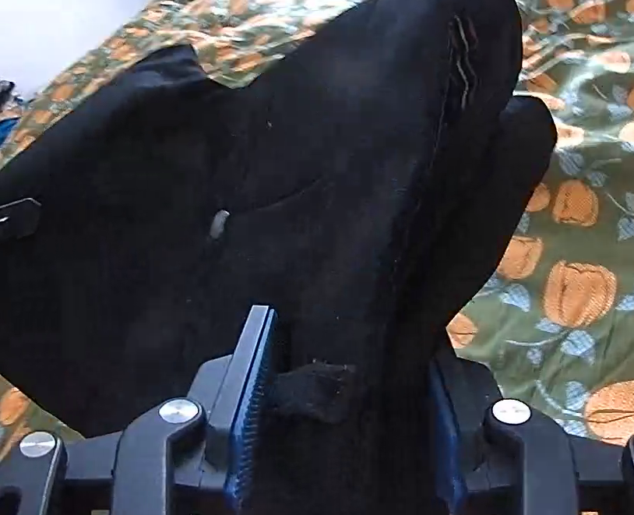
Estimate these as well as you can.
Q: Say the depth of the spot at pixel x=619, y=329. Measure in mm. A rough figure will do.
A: 225 millimetres
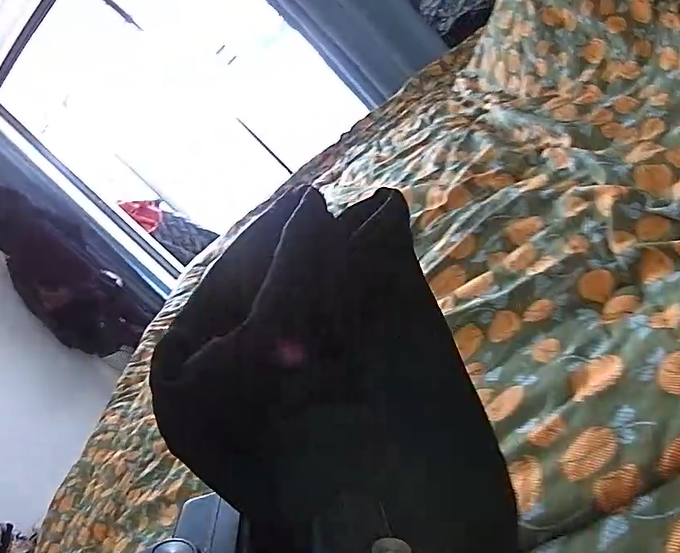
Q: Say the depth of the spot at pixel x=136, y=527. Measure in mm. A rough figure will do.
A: 641 millimetres
